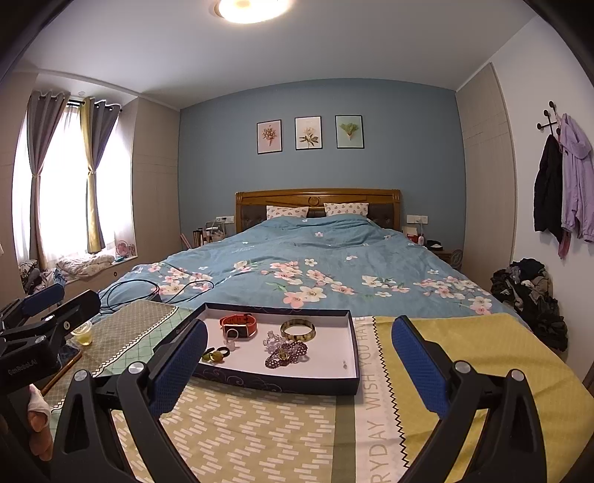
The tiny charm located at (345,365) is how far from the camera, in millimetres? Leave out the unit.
303

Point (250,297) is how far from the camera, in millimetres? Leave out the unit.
668

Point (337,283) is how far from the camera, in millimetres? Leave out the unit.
868

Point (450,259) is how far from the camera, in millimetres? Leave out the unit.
2177

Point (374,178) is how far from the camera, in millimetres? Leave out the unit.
2231

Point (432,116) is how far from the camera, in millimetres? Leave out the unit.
1899

